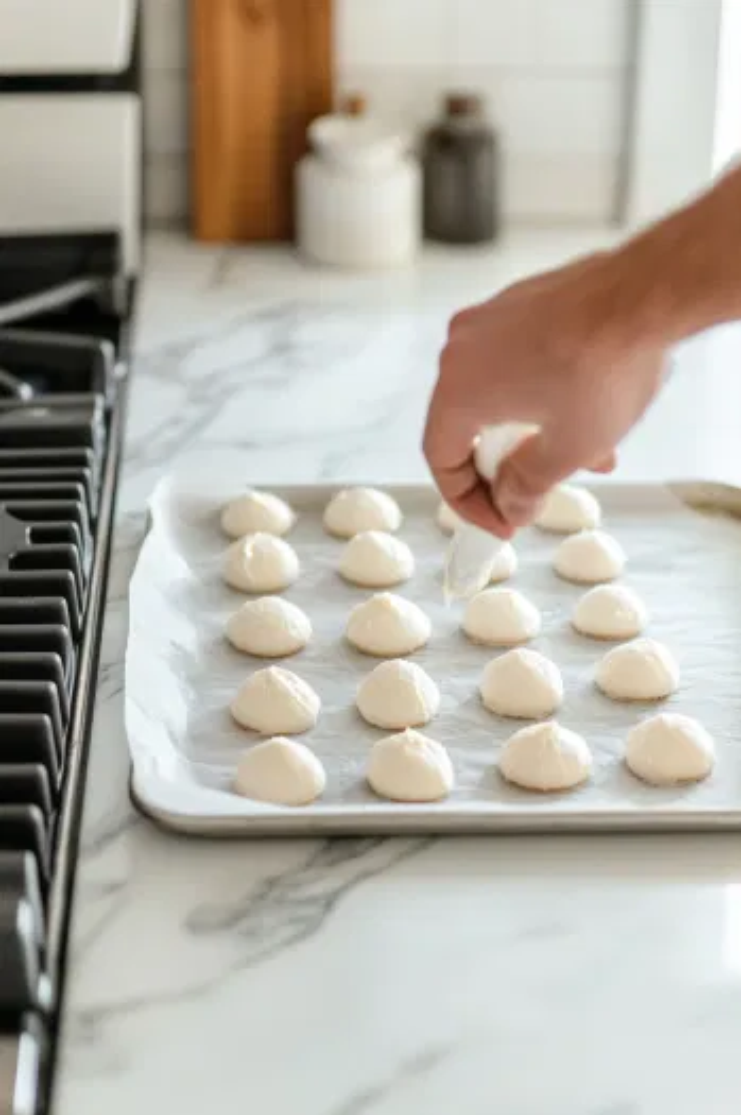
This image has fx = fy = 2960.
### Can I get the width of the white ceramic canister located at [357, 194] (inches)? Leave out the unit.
4.6

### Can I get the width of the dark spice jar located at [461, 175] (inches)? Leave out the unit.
2.7

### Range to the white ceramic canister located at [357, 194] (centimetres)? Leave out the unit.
269.3

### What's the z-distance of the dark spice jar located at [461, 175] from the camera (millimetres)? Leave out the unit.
2749

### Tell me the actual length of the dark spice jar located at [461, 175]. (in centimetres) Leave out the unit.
13.9

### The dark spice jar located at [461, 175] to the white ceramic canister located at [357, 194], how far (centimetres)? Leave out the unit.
11.4

